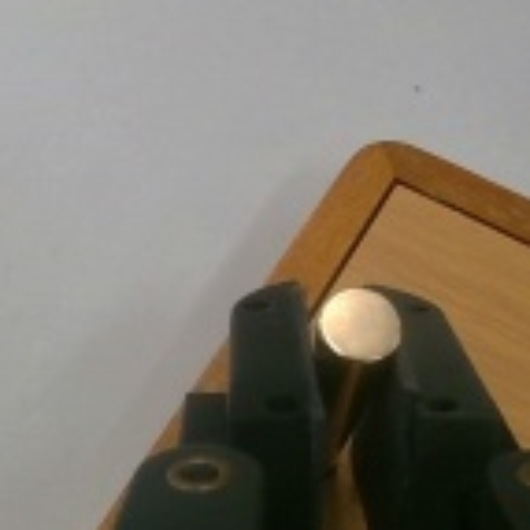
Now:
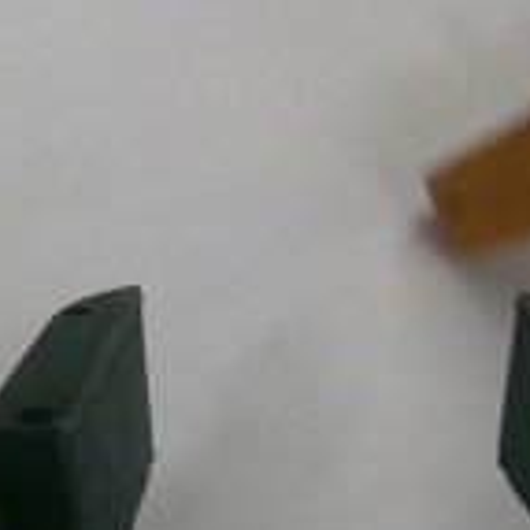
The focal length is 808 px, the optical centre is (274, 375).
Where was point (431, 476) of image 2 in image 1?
out of view
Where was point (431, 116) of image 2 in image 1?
out of view
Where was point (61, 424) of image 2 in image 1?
on the gripper
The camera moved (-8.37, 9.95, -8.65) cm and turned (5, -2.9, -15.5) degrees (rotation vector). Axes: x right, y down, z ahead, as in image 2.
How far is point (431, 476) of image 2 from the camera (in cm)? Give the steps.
Same point in image 1: out of view, so can't triangulate
Estimated depth ≈ 15.0 cm
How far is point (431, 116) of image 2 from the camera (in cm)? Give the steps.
Same point in image 1: out of view, so can't triangulate
Estimated depth ≈ 20.4 cm
